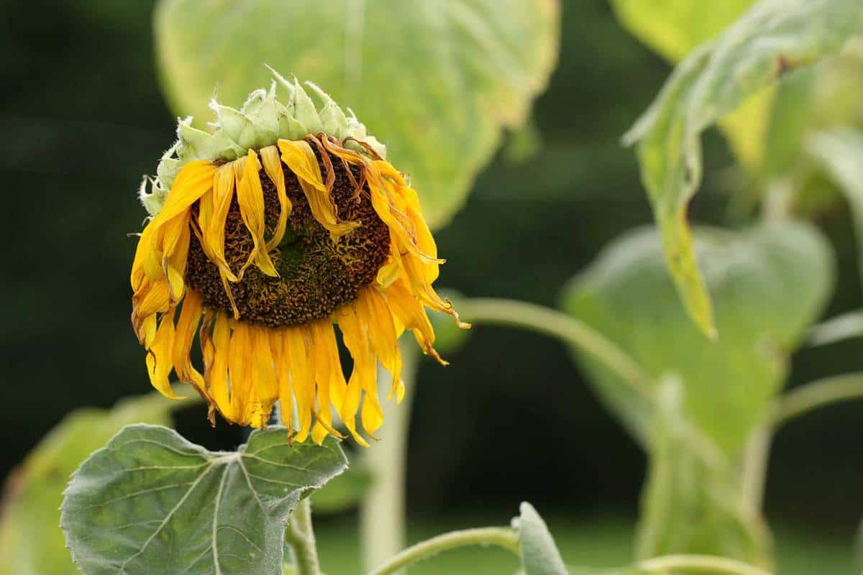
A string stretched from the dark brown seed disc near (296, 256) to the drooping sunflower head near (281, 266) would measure 1 cm.
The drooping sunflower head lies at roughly 77 cm from the camera.
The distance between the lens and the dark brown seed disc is 78 cm.
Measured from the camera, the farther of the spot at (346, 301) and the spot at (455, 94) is the spot at (455, 94).
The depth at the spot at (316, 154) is 75 cm.
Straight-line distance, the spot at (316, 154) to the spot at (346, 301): 7 cm.
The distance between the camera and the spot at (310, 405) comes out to 77 cm.
